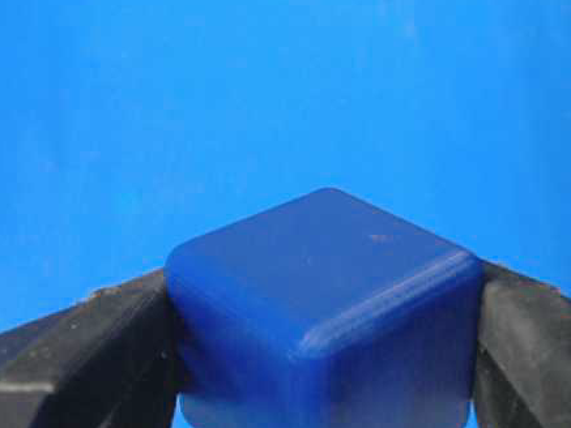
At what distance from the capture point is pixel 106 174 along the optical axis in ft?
1.32

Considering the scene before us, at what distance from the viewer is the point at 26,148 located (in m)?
0.40

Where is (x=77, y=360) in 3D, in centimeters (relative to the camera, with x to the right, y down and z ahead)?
(-2.5, 1.8, 10.2)

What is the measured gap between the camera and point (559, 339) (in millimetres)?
102

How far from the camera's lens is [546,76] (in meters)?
0.44

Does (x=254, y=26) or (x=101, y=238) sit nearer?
(x=101, y=238)

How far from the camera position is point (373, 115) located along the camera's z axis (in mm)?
426

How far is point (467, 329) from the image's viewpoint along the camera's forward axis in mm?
130

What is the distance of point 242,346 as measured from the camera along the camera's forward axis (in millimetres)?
124

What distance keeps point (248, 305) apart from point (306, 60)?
325 mm

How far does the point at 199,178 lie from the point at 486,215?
141 mm

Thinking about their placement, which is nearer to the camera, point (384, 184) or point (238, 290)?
point (238, 290)

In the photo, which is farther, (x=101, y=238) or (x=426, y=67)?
(x=426, y=67)

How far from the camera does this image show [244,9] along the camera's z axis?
0.44 m

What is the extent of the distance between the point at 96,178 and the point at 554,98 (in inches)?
9.28

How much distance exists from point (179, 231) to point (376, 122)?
0.371 feet

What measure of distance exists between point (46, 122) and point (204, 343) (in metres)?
0.30

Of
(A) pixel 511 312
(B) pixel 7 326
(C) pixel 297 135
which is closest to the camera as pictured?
(A) pixel 511 312

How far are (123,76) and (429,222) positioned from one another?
165 millimetres

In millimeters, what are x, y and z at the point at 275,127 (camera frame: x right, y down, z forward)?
(-5, -43, 419)

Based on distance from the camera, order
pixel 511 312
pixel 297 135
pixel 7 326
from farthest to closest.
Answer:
pixel 297 135, pixel 7 326, pixel 511 312

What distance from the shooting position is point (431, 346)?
0.13m

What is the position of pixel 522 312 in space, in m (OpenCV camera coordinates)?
(0.032, 0.014, 0.115)
